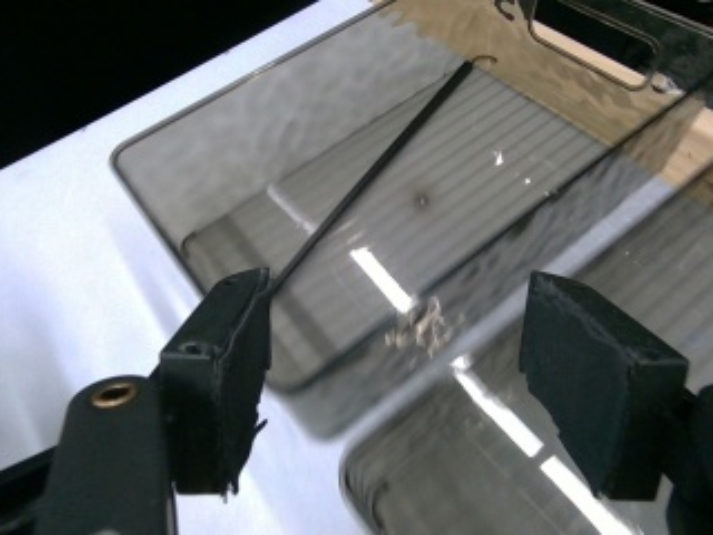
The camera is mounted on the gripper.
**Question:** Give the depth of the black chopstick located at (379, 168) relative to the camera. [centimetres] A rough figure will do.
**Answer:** 30 cm

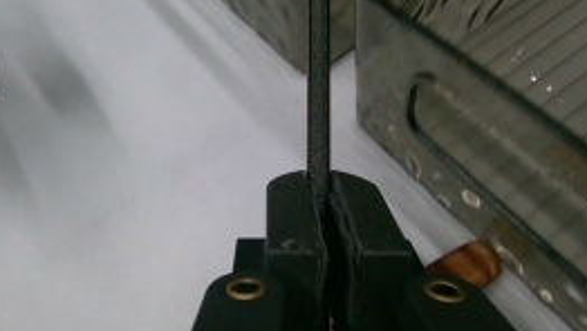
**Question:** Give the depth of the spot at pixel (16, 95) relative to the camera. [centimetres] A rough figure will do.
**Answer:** 25 cm

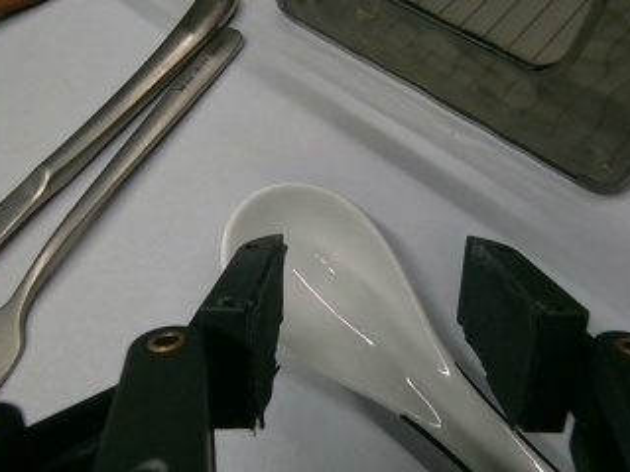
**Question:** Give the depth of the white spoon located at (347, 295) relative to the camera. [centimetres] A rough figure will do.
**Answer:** 13 cm

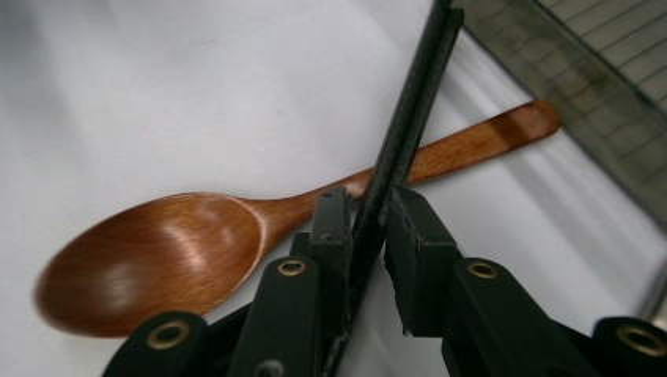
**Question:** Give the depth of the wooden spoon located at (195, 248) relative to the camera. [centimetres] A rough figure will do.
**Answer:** 11 cm

